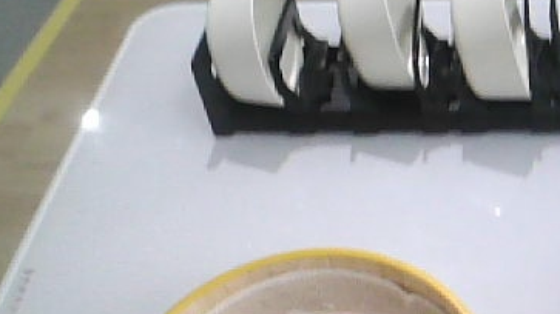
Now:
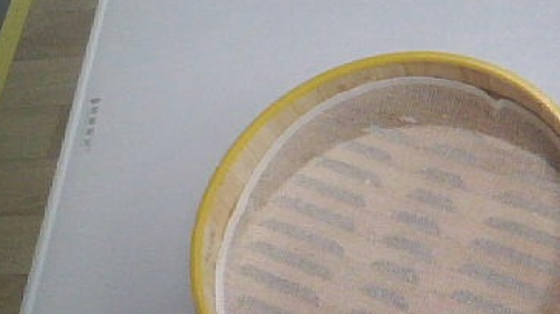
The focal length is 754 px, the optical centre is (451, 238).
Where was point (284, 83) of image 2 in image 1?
[217, 269]
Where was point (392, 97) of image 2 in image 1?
[316, 286]
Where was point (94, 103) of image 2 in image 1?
[27, 275]
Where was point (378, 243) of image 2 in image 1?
out of view
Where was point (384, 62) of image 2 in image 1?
[313, 254]
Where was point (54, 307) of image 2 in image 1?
out of view
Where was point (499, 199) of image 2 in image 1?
out of view
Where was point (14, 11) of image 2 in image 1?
out of view
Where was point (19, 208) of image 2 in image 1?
out of view
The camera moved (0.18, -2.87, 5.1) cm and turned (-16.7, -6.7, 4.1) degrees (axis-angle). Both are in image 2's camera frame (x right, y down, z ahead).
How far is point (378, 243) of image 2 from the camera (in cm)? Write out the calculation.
Match in image 1: out of view, so can't triangulate
Depth by eye ≈ 44.5 cm
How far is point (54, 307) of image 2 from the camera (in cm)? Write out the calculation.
Match in image 1: out of view, so can't triangulate
Depth by eye ≈ 47.8 cm
